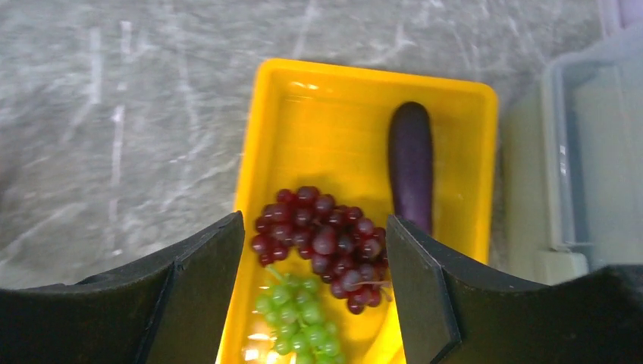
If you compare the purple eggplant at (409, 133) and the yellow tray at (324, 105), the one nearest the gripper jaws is the purple eggplant.
